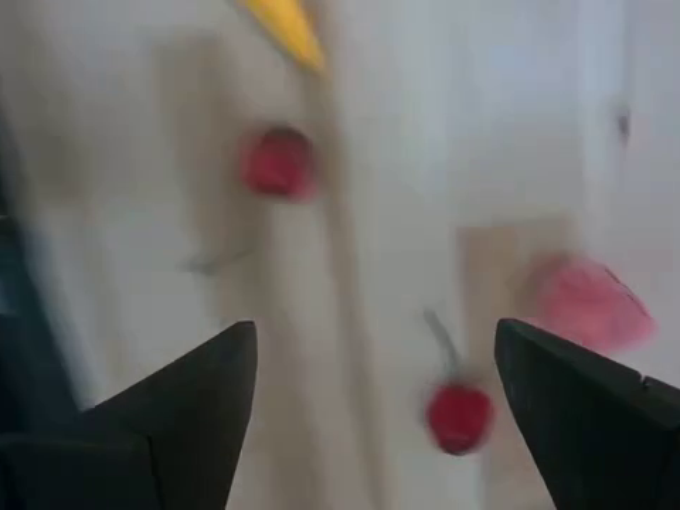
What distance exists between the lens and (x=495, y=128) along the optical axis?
0.465ft

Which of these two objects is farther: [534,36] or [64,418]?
[64,418]

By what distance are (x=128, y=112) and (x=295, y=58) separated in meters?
0.054

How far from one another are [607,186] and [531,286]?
3.9cm

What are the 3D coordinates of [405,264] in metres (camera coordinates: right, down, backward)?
(0.022, 0.003, -0.152)

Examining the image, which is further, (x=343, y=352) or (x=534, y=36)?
(x=343, y=352)

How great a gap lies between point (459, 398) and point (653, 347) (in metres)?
0.071

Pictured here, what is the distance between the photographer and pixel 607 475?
70 mm

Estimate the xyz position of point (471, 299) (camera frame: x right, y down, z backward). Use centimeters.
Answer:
(4.4, 1.5, -15.5)

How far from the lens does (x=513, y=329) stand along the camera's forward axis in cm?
9.8

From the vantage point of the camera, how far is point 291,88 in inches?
5.47

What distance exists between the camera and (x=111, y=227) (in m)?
0.149

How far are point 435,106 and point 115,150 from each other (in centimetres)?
10.1

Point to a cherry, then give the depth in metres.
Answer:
(459,415), 0.150 metres

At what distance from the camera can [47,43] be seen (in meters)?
0.135

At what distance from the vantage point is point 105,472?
0.048 meters

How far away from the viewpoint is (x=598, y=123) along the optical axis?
0.142m

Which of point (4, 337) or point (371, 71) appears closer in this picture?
point (371, 71)
